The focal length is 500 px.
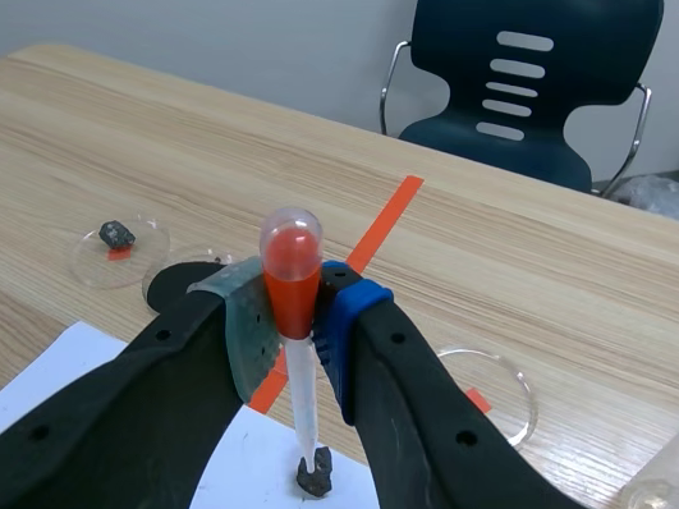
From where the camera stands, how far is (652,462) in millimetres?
305

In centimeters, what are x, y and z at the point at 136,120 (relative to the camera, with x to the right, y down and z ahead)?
(-25.9, -17.0, 64.1)

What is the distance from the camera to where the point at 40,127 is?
2.066ft

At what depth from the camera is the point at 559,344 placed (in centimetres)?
40.6

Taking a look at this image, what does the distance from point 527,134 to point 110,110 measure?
85.9 centimetres

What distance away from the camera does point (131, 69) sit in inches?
29.19

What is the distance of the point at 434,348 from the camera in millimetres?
402

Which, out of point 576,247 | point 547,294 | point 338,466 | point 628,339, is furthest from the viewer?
point 576,247

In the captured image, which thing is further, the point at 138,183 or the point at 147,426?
the point at 138,183

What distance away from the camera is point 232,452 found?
1.115 ft

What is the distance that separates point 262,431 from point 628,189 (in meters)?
1.580

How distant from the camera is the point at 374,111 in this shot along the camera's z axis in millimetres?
1282

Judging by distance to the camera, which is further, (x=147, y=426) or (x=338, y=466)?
(x=338, y=466)

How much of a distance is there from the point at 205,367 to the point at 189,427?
0.010m

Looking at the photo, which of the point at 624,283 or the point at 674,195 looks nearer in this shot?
the point at 624,283

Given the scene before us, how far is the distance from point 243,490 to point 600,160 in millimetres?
1574

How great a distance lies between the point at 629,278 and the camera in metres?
0.459

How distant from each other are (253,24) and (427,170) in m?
0.738

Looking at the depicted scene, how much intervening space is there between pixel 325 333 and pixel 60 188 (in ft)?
1.762

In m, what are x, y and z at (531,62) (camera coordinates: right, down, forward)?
(0.387, -0.388, 1.009)

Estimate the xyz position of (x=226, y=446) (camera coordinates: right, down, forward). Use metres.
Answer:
(-0.078, 0.133, 0.342)

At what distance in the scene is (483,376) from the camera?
383mm

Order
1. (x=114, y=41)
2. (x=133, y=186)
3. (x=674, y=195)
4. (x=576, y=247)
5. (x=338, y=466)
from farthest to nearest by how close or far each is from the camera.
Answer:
(x=674, y=195), (x=114, y=41), (x=133, y=186), (x=576, y=247), (x=338, y=466)
